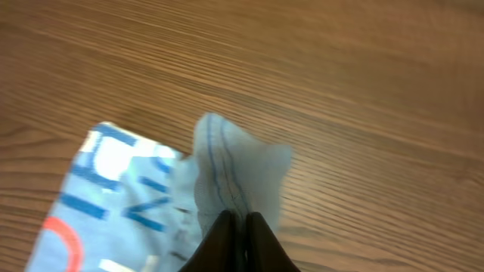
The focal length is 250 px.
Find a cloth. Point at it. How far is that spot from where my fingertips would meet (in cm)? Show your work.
Where the fingertips would meet: at (239, 225), depth: about 9.5 cm
Cloth: at (144, 199), depth: about 17.4 cm
Ahead = object depth - fingertip depth = 17.4 - 9.5 = 7.9 cm
Right of the fingertips: about -6.8 cm
Down from the fingertips: about 1.2 cm
Distance = sqrt(ahead^2 + right^2 + down^2) = sqrt(7.9^2 + (-6.8)^2 + 1.2^2) = 10.5 cm
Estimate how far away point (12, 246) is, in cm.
19.8
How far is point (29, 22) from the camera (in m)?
0.247
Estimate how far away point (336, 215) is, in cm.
19.8
